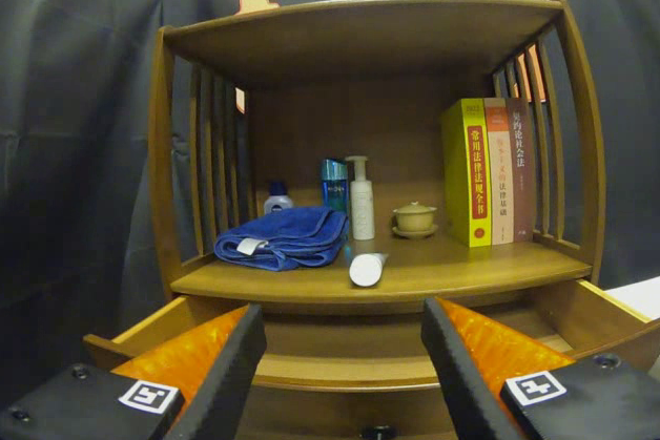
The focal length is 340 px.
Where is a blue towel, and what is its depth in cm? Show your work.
Pixel: (302, 232)
Endpoints: (213, 247), (345, 232)
Size in the image = √((345 - 213)² + (247 - 232)²) = 133 px
Physical size ≈ 21.4 cm
Depth = focal length × physical size / size in the image = 340 × 21.4 / 133 = 54.7 cm
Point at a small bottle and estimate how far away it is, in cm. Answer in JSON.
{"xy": [277, 195], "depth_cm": 75.1}
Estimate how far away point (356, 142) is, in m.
0.77
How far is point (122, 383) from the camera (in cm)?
6.1
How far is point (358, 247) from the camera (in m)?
0.63
